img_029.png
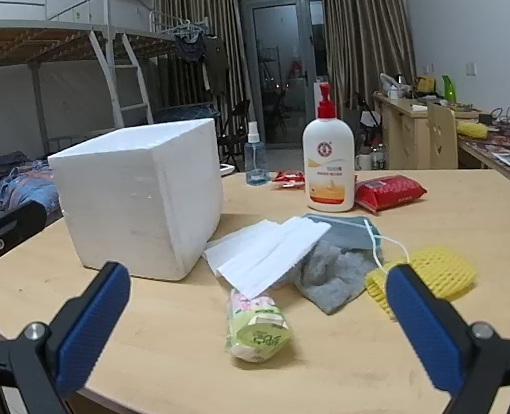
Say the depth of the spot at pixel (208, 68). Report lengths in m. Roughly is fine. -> About 3.3 m.
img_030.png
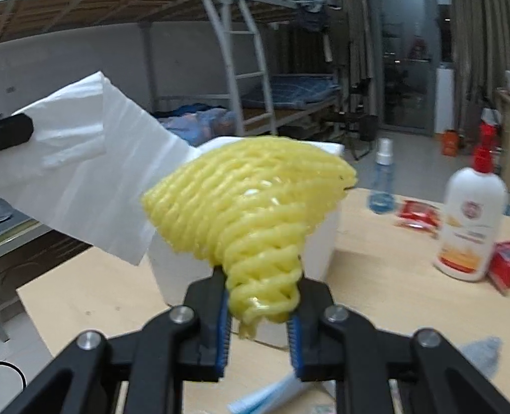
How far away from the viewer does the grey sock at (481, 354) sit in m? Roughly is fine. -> About 0.2 m.
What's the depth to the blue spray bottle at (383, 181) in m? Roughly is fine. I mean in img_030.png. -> About 0.5 m.
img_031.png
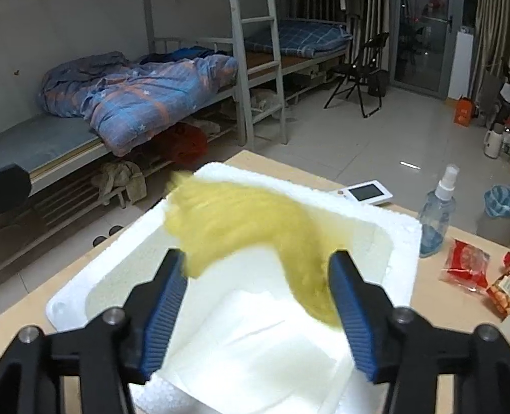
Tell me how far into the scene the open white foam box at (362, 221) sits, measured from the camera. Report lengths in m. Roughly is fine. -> About 0.2 m.
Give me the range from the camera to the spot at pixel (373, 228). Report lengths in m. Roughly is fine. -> About 0.2 m.
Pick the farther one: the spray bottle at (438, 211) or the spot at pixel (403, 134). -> The spot at pixel (403, 134).
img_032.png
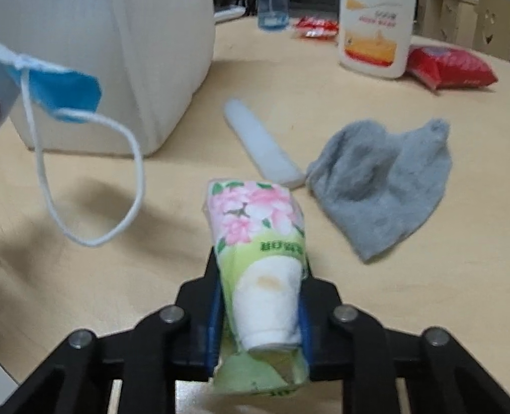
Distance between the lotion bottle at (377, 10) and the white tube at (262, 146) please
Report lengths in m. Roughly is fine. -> About 0.2 m.
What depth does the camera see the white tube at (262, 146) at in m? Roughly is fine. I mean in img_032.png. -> About 0.2 m.
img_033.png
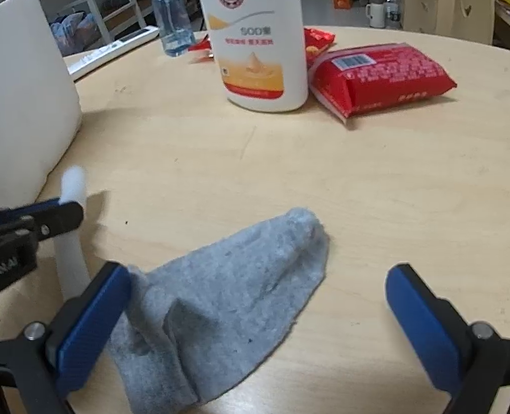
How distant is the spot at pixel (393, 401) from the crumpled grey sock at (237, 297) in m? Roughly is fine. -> About 0.1 m.
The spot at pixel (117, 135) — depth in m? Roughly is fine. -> About 0.3 m.
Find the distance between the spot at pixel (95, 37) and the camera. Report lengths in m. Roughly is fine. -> About 1.5 m.
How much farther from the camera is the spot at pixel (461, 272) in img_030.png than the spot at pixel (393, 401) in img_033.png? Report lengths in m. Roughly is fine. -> 0.2 m.
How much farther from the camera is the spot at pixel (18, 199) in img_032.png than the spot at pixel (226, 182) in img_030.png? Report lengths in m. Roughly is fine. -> 0.1 m.
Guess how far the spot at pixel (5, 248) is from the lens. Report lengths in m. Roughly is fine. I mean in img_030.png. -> About 1.0 m.
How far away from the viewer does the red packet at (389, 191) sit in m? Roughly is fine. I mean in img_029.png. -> About 0.5 m.
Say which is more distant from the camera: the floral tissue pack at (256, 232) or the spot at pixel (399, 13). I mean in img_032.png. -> The spot at pixel (399, 13).
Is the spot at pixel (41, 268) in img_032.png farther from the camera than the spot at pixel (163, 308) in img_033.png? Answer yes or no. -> Yes.
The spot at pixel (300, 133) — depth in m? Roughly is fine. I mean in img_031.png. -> About 2.3 m.
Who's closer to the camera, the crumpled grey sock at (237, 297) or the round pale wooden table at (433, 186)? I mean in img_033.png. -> The crumpled grey sock.
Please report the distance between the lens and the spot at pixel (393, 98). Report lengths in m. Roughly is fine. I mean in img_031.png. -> About 3.0 m.
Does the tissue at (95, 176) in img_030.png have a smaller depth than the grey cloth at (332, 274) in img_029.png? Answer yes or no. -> Yes.
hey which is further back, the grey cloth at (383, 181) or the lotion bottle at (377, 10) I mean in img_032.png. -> The lotion bottle.
